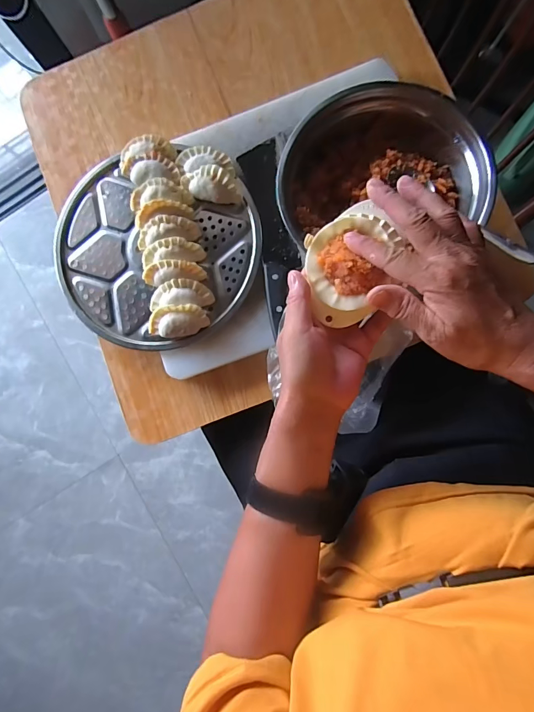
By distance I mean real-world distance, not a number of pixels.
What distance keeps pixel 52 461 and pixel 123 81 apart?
0.968 metres

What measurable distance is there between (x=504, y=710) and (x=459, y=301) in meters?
0.227

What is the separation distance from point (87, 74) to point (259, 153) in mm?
303

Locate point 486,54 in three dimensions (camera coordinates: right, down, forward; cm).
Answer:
(45.2, -62.0, 76.9)

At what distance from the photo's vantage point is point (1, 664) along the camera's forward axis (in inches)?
42.26

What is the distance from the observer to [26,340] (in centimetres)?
112.1

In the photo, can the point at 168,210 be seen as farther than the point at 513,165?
No

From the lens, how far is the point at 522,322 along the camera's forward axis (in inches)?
10.27

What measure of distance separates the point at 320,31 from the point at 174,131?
244mm

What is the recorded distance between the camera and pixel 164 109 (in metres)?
0.533

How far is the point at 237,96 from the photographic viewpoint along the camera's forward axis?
0.521m

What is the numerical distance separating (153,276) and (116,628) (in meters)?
1.047

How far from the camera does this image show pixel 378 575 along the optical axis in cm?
29.3

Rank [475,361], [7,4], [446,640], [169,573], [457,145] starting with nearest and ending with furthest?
[446,640], [475,361], [457,145], [7,4], [169,573]

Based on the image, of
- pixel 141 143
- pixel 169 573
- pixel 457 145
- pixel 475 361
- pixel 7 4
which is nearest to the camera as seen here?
pixel 475 361

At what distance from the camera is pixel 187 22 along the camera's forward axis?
0.538m

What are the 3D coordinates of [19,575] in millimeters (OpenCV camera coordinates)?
(-701, 621, 1057)

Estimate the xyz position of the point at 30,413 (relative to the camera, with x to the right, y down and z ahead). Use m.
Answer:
(-0.692, 0.169, 1.092)

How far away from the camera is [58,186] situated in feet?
1.749

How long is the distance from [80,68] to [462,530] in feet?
2.470

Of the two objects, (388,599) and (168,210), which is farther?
(168,210)

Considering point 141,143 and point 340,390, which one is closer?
point 340,390

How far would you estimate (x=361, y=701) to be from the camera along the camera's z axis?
20.1 cm
